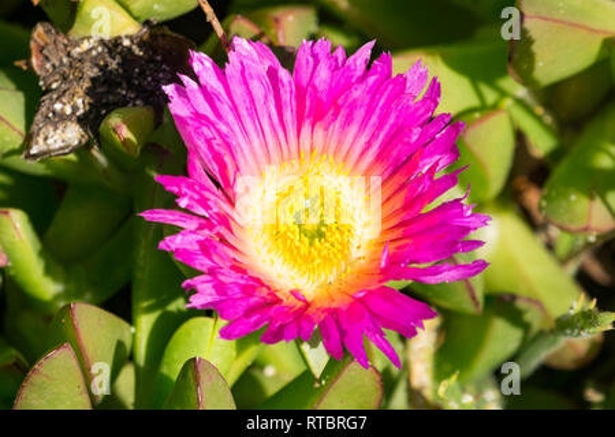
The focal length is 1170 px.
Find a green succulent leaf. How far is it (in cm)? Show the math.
Pixel: (153, 279)
Opposite edges: (151, 402), (156, 148)
Span in the image = sqrt((156 - 151)^2 + (402 - 148)^2) = 254 px
Actual span: about 5.9 cm
Depth = focal length * actual span / span in the image = 1170 * 5.9 / 254 = 27.2 cm
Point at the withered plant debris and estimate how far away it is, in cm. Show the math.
Pixel: (97, 82)
Opposite edges: (26, 139), (185, 38)
Span in the image = sqrt((185 - 26)^2 + (139 - 38)^2) = 188 px
Actual span: about 4.4 cm
Depth = focal length * actual span / span in the image = 1170 * 4.4 / 188 = 27.4 cm
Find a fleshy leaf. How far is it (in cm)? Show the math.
Pixel: (332, 389)
Opposite edges: (263, 406), (381, 383)
Span in the image = sqrt((381 - 263)^2 + (406 - 383)^2) = 120 px
Actual span: about 2.7 cm
Depth = focal length * actual span / span in the image = 1170 * 2.7 / 120 = 26.3 cm
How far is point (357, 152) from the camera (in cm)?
27.1
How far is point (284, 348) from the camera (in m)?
0.287
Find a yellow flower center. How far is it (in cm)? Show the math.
Pixel: (308, 224)
Opposite edges: (250, 253), (379, 191)
Span in the image = sqrt((379 - 250)^2 + (253 - 191)^2) = 143 px
Actual span: about 3.5 cm
Depth = focal length * actual span / span in the image = 1170 * 3.5 / 143 = 28.6 cm
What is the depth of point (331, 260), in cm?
27.8
